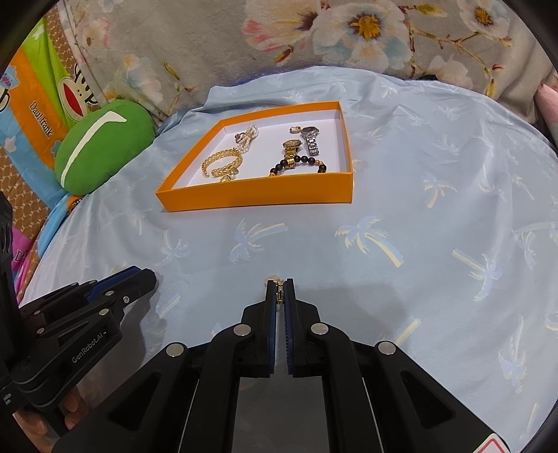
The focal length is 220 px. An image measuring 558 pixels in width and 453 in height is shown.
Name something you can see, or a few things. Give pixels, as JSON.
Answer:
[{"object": "small gold stud earring", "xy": [278, 289]}]

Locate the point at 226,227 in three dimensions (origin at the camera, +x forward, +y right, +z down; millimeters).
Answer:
(192, -49, -7)

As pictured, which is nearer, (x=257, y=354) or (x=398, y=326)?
(x=257, y=354)

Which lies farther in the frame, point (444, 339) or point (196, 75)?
point (196, 75)

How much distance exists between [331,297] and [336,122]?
0.887ft

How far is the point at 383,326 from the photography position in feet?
0.351

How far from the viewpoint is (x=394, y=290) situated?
12.0 centimetres

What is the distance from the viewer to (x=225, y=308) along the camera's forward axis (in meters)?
0.139

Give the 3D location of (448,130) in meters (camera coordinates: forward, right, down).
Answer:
(0.214, 0.243, -0.151)

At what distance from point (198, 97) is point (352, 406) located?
63.7cm

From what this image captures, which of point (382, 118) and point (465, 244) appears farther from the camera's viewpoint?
point (382, 118)

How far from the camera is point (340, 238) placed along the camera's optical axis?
0.156 meters

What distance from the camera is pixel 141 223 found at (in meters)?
0.234

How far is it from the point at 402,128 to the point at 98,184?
683mm

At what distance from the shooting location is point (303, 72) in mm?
360

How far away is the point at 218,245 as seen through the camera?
0.179m

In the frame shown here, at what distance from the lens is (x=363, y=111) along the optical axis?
28.8 centimetres

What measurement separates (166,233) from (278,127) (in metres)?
0.236
